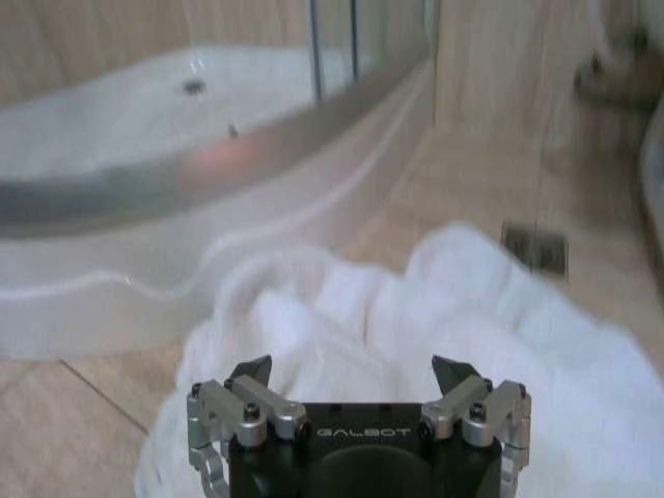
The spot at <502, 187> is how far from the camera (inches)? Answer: Looking through the camera, the spot at <502, 187> is about 26.7 inches away.
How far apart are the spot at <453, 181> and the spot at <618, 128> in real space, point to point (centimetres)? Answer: The Euclidean distance from the spot at <453, 181> to the spot at <618, 128> measures 35.9 centimetres.
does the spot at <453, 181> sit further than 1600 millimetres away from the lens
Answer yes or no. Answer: no
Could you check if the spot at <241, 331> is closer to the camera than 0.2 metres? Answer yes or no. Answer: no
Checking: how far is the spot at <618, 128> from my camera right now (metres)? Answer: Seen from the camera, the spot at <618, 128> lies at a depth of 0.710 metres.
